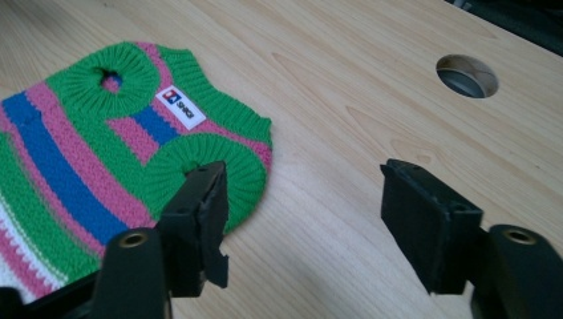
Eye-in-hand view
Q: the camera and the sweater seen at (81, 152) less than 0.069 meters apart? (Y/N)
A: N
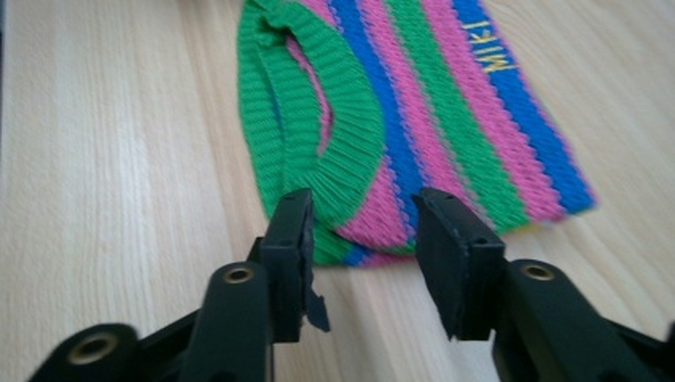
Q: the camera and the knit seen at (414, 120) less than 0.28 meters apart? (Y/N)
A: Y
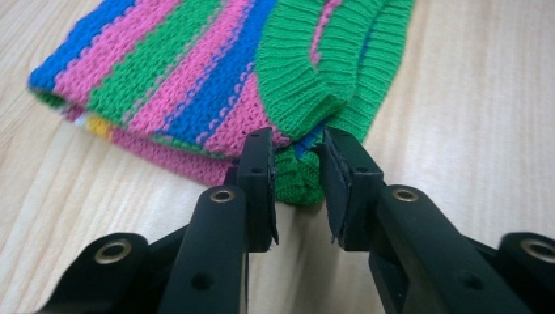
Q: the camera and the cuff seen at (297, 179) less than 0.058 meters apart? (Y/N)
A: N
